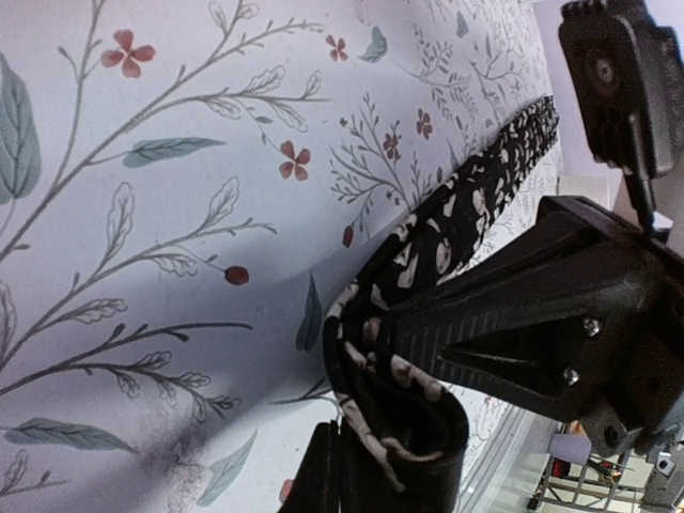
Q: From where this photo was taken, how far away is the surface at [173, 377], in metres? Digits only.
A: 0.087
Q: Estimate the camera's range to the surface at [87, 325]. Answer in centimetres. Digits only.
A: 7.1
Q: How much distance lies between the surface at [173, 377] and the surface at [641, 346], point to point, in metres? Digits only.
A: 0.146
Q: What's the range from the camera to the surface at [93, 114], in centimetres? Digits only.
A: 6.9
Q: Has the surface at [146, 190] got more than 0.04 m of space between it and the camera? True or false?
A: True
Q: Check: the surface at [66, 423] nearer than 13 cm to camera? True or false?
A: True
